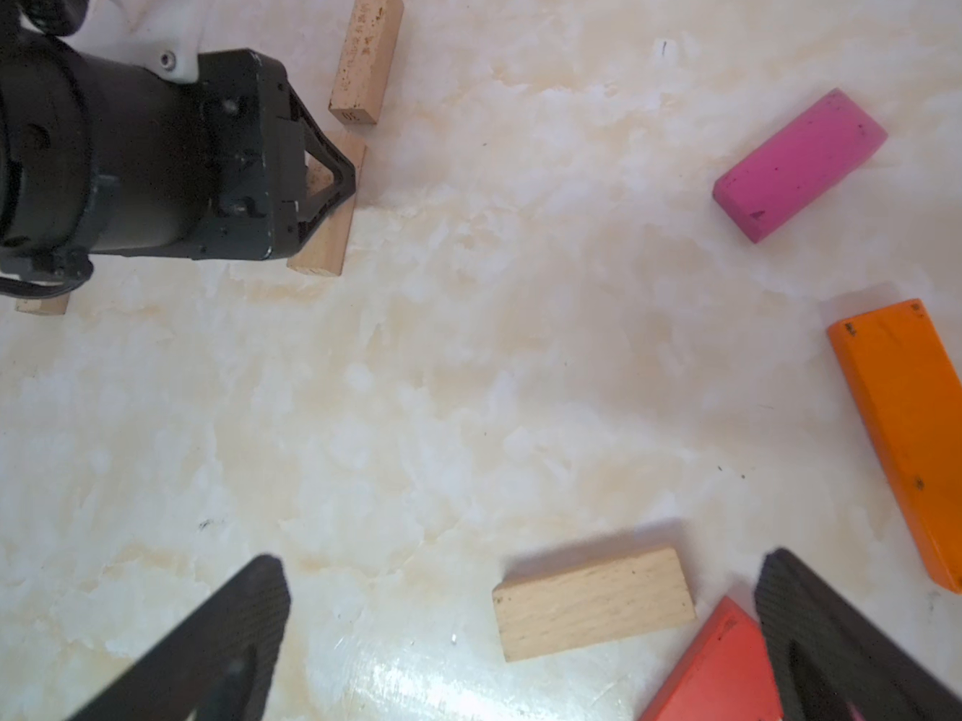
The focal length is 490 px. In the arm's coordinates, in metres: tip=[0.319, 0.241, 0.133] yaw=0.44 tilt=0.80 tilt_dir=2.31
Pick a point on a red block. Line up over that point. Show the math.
Red block: at (715, 673)
Going straight down, the gripper lands at: (595, 519)
Error right in the image ≈ 0.042 m
Error up in the image ≈ -0.045 m
Image right, in the arm's axes = (cos(yaw), sin(yaw)) = (cos(0.44), sin(0.44)) = (0.905, 0.426)
Image up, in the arm's axes = (-sin(yaw), cos(yaw)) = (-0.426, 0.905)
Move = error right × image right + error up × image up = 0.042 × (0.905, 0.426) + (-0.045) × (-0.426, 0.905) = (0.057, -0.023) m
Target = tip + move = (0.319, 0.241) + (0.057, -0.023) = (0.376, 0.218) m
Length of the move = √(0.057² + (-0.023)²) = 0.061 m
Lined up already (within 0.02 m)? 0.061 ≥ 0.02, so no
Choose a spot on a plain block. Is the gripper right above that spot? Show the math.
Plain block: at (596, 601)
Going straight down, the gripper lands at: (595, 519)
Error right in the image ≈ 0.001 m
Error up in the image ≈ -0.027 m
Image right, in the arm's axes = (cos(yaw), sin(yaw)) = (cos(0.44), sin(0.44)) = (0.905, 0.426)
Image up, in the arm's axes = (-sin(yaw), cos(yaw)) = (-0.426, 0.905)
Move = error right × image right + error up × image up = 0.001 × (0.905, 0.426) + (-0.027) × (-0.426, 0.905) = (0.012, -0.024) m
Target = tip + move = (0.319, 0.241) + (0.012, -0.024) = (0.331, 0.217) m
Length of the move = √(0.012² + (-0.024)²) = 0.027 m
Lined up (within 0.02 m)? 0.027 ≥ 0.02, so no
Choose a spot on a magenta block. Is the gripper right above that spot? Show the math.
Magenta block: at (802, 164)
Going straight down, the gripper lands at: (595, 519)
Error right in the image ≈ 0.092 m
Error up in the image ≈ 0.131 m
Image right, in the arm's axes = (cos(yaw), sin(yaw)) = (cos(0.44), sin(0.44)) = (0.905, 0.426)
Image up, in the arm's axes = (-sin(yaw), cos(yaw)) = (-0.426, 0.905)
Move = error right × image right + error up × image up = 0.092 × (0.905, 0.426) + 0.131 × (-0.426, 0.905) = (0.027, 0.158) m
Target = tip + move = (0.319, 0.241) + (0.027, 0.158) = (0.346, 0.399) m
Length of the move = √(0.027² + 0.158²) = 0.160 m
Lined up (within 0.02 m)? 0.160 ≥ 0.02, so no
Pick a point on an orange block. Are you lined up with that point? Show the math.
Orange block: at (935, 442)
Going straight down, the gripper lands at: (595, 519)
Error right in the image ≈ 0.120 m
Error up in the image ≈ 0.029 m
Image right, in the arm's axes = (cos(yaw), sin(yaw)) = (cos(0.44), sin(0.44)) = (0.905, 0.426)
Image up, in the arm's axes = (-sin(yaw), cos(yaw)) = (-0.426, 0.905)
Move = error right × image right + error up × image up = 0.120 × (0.905, 0.426) + 0.029 × (-0.426, 0.905) = (0.096, 0.077) m
Target = tip + move = (0.319, 0.241) + (0.096, 0.077) = (0.415, 0.318) m
Length of the move = √(0.096² + 0.077²) = 0.123 m
Lined up (within 0.02 m)? 0.123 ≥ 0.02, so no
